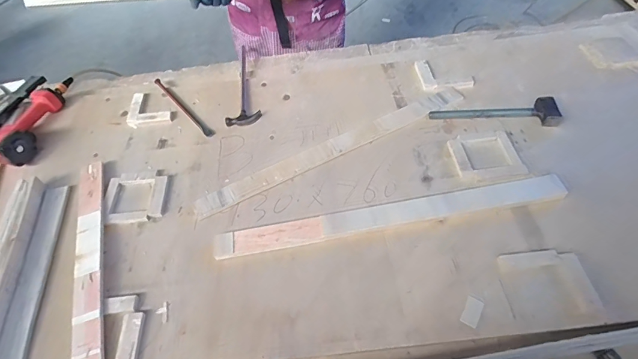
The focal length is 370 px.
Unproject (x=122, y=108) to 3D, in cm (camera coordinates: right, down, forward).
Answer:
(-57.1, -20.7, 108.8)

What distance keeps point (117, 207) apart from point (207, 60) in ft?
5.96

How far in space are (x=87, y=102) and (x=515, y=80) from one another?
1242 mm

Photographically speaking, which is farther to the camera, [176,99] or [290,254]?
[176,99]

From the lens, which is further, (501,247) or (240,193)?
(240,193)

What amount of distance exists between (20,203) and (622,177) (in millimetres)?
1367

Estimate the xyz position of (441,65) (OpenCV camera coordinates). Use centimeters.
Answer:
(36.7, -34.2, 112.6)

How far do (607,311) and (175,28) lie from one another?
2533 mm

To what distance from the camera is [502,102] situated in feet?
3.30

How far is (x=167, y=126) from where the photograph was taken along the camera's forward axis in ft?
3.38

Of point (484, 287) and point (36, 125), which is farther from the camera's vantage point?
point (36, 125)

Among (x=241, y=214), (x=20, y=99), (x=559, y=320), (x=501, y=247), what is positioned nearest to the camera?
(x=559, y=320)

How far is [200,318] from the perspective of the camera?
2.361 feet

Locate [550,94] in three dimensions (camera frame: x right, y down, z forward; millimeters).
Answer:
(617, -227, 999)

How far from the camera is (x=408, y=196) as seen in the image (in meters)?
0.85

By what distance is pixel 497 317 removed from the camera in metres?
0.69

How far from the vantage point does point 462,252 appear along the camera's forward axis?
74.8cm

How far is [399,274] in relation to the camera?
741 mm

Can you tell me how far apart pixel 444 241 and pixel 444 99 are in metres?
0.44

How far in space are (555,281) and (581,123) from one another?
45.9 cm

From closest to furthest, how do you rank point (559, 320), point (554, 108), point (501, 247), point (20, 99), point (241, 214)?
point (559, 320) → point (501, 247) → point (241, 214) → point (554, 108) → point (20, 99)

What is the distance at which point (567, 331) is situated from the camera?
0.67 meters

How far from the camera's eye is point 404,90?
1067 millimetres
